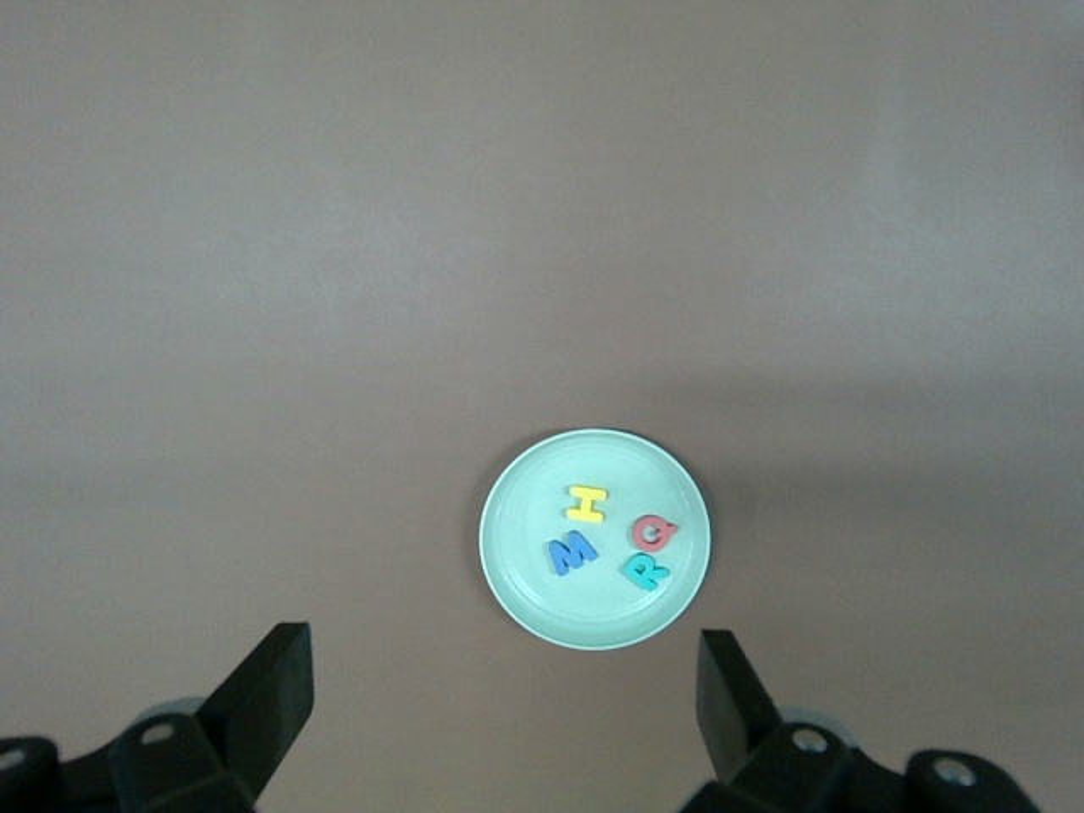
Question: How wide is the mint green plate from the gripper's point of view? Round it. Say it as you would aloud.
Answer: Eight inches.

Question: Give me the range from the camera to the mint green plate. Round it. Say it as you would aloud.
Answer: Twenty-three inches.

